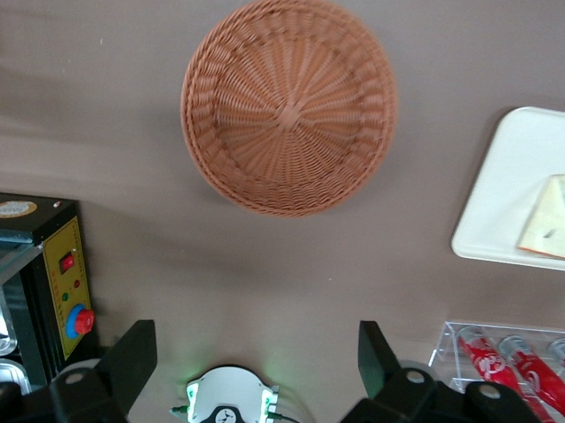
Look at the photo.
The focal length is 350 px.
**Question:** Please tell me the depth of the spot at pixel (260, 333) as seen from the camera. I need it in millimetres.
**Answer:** 704

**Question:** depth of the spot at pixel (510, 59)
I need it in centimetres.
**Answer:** 49.5

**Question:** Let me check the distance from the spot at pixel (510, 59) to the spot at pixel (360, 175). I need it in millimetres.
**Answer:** 271

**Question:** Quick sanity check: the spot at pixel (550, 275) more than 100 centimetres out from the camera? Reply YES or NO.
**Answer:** NO

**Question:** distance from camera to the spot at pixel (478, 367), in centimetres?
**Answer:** 62.6

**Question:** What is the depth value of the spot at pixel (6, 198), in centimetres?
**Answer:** 55.7

